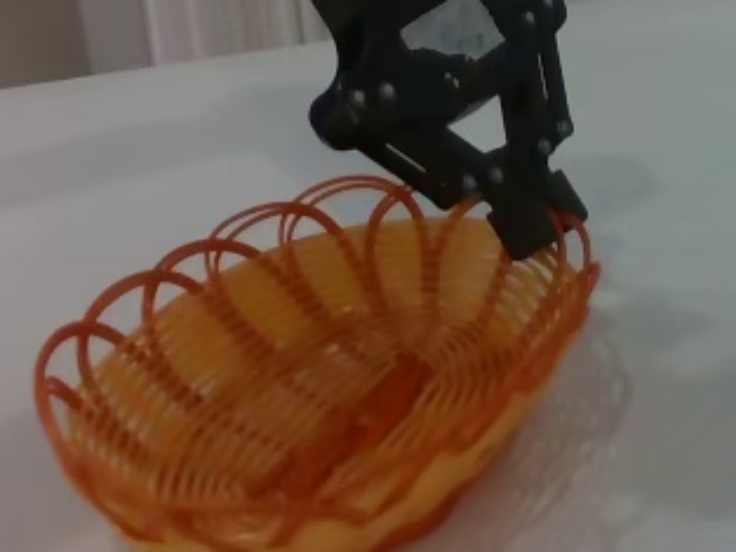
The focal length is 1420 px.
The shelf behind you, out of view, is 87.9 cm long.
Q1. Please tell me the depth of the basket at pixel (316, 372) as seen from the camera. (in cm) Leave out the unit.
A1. 44.9

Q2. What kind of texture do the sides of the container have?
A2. A woven, wicker-like texture

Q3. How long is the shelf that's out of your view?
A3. 87.9 cm

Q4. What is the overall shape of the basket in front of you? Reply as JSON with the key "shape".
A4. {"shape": "oval"}

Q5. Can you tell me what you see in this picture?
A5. A black robotic gripper is at the rim of an orange woven basket that sits on a white surface.

